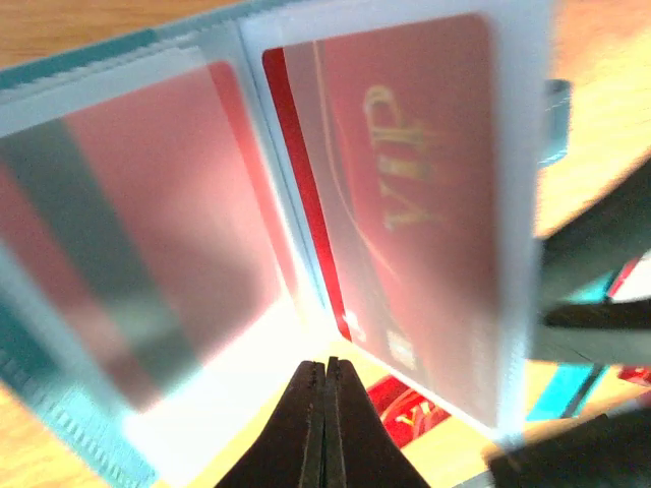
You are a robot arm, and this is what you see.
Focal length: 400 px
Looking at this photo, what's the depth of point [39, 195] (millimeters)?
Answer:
68 millimeters.
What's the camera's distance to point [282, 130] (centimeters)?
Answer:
9.5 centimeters.
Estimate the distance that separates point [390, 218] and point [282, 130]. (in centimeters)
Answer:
3.7 centimeters.
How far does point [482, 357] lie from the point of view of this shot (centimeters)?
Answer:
7.5 centimeters.
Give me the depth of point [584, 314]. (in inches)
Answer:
3.2 inches.
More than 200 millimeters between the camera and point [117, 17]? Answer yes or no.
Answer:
No.
